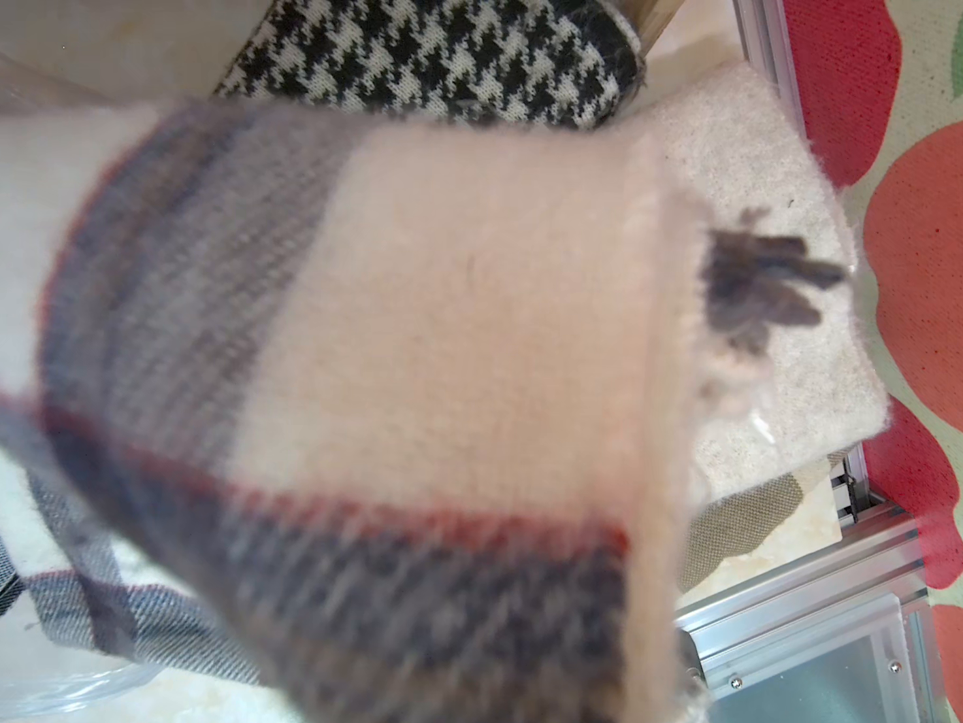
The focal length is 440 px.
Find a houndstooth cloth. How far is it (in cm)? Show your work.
Position in the image: (515, 61)
Endpoints: (232, 64), (642, 64)
Apparent span = 642 - 232 = 410 px
True span: about 21.8 cm
Depth = focal length * true span / apparent span = 440 * 21.8 / 410 = 23.4 cm
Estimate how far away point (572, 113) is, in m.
0.24
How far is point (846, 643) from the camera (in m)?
0.40
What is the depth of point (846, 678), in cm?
40.3
